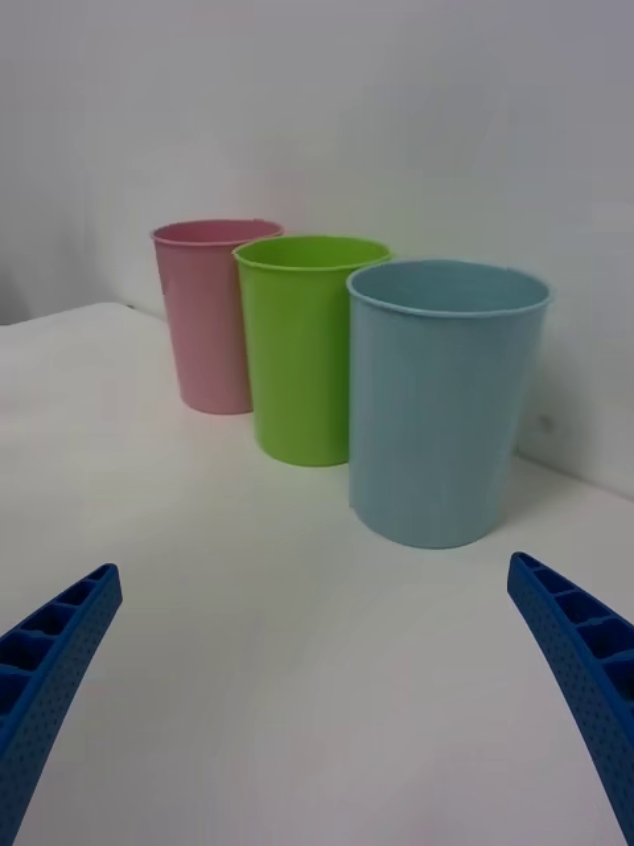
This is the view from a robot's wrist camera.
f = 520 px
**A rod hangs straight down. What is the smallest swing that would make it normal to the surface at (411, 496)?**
90°

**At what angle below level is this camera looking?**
30°

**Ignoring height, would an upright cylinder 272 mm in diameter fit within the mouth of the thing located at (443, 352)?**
no

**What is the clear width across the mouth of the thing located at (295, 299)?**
159 mm

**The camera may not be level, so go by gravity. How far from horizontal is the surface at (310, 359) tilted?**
88°

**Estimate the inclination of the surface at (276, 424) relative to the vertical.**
2°

